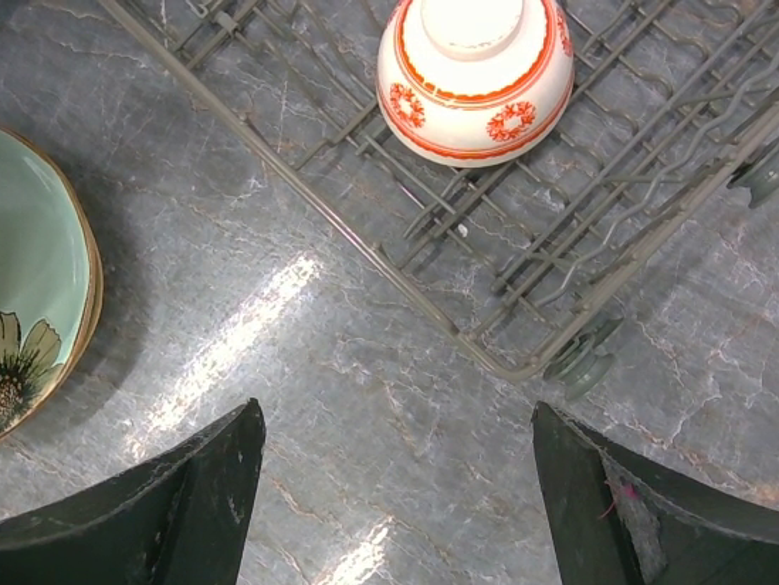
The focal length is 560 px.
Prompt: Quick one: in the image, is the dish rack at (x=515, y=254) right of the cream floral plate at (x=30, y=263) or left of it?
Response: right

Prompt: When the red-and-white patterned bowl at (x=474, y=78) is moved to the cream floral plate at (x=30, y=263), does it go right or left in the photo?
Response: left

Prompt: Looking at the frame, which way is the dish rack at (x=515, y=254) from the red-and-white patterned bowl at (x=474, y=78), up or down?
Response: down

